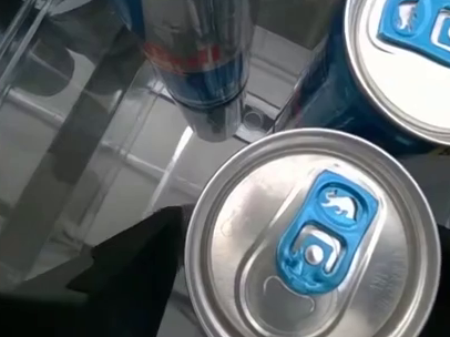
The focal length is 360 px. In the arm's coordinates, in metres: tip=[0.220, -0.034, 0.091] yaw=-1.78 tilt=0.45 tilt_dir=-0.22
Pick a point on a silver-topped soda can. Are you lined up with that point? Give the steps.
Silver-topped soda can: at (314, 257)
Spot straight below the gripper: (283, 217)
Offset right in the image ~ 0.001 m
Offset up in the image ~ -0.005 m
Image right, in the arm's axes = (cos(yaw), sin(yaw)) = (cos(-1.78), sin(-1.78)) = (-0.208, -0.978)
Image up, in the arm's axes = (-sin(yaw), cos(yaw)) = (0.978, -0.208)
Move = offset right * image right + offset up * image up = 0.001 * (-0.208, -0.978) + (-0.005) * (0.978, -0.208) = (-0.005, 0.000) m
New position = tip + move = (0.220, -0.034) + (-0.005, 0.000) = (0.215, -0.034) m
Length of the move = sqrt((-0.005)**2 + 0.000**2) = 0.005 m
Lined up (within 0.02 m)? 0.005 < 0.02, so yes
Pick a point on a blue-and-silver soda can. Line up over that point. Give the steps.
Blue-and-silver soda can: at (438, 74)
Spot straight below the gripper: (283, 217)
Offset right in the image ~ 0.032 m
Offset up in the image ~ 0.034 m
Image right, in the arm's axes = (cos(yaw), sin(yaw)) = (cos(-1.78), sin(-1.78)) = (-0.208, -0.978)
Image up, in the arm's axes = (-sin(yaw), cos(yaw)) = (0.978, -0.208)
Move = offset right * image right + offset up * image up = 0.032 * (-0.208, -0.978) + 0.034 * (0.978, -0.208) = (0.027, -0.038) m
New position = tip + move = (0.220, -0.034) + (0.027, -0.038) = (0.247, -0.072) m
Length of the move = sqrt(0.027**2 + (-0.038)**2) = 0.047 m
Already lined up (within 0.02 m)? 0.047 >= 0.02, so no
